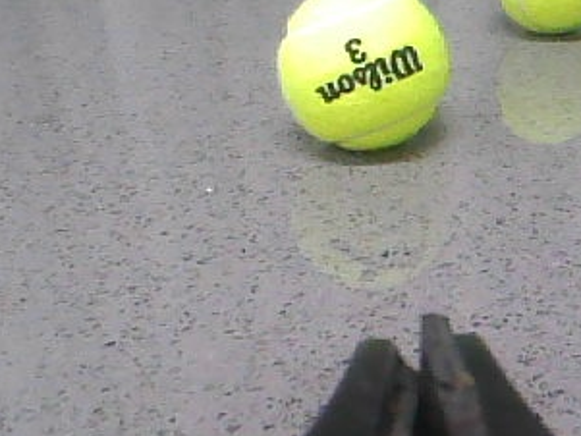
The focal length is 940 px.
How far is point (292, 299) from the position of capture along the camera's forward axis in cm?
29.5

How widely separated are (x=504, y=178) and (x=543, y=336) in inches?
4.22

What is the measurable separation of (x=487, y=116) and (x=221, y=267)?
0.162m

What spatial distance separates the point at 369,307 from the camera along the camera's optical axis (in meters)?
0.286

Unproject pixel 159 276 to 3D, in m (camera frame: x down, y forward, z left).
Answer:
(0.019, 0.317, 0.042)

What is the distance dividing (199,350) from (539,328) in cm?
9.7

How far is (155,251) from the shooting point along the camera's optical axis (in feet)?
1.091

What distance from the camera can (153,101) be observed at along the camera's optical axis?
47.5cm

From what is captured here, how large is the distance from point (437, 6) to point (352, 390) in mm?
521

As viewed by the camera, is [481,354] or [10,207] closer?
[481,354]

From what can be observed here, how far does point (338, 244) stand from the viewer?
32.4cm

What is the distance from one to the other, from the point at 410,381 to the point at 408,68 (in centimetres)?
25.7

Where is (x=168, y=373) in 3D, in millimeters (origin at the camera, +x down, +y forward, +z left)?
(42, 268, 33)

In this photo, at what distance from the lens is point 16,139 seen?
0.442 metres

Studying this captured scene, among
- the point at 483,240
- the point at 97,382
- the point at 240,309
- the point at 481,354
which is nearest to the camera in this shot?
the point at 481,354

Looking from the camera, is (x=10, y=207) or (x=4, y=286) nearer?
(x=4, y=286)

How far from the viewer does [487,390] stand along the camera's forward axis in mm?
102

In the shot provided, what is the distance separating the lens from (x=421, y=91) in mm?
365

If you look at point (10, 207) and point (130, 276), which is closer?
point (130, 276)

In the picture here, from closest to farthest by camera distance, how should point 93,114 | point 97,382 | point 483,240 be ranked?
point 97,382, point 483,240, point 93,114

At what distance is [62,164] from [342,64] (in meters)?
0.130

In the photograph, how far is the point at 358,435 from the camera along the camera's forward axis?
95mm

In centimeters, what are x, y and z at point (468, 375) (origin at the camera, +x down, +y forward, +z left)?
(1.8, 10.6, -2.0)
